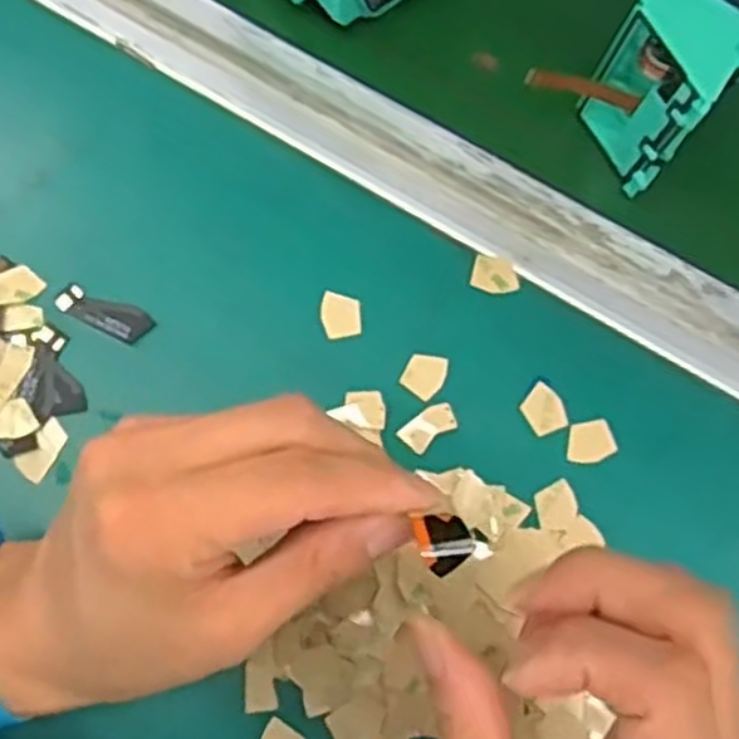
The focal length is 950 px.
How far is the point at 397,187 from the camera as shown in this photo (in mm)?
367

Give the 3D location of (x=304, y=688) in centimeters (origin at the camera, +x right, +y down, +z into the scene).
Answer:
(-2.2, 10.9, 32.5)

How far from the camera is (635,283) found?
0.367 meters

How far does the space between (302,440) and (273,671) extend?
122 millimetres

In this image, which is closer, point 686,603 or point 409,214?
point 686,603

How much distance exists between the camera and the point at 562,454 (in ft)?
1.153

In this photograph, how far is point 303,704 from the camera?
0.326 metres

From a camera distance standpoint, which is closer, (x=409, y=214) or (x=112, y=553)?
(x=112, y=553)

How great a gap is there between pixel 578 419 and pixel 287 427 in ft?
0.490

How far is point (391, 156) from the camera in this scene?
1.217 feet

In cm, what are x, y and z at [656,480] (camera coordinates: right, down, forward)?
(10.4, 4.0, 35.5)

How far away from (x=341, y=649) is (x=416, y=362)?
0.346ft

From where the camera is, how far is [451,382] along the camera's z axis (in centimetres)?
35.4

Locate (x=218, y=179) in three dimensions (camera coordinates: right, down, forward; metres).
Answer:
(-0.058, -0.073, 0.363)

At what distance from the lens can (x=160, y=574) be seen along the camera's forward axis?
0.741 ft

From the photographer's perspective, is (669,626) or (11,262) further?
(11,262)

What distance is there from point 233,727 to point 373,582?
0.070m

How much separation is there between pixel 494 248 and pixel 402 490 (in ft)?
0.479

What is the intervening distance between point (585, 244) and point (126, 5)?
0.207 metres

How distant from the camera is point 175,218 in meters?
0.359

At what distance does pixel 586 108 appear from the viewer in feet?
1.257
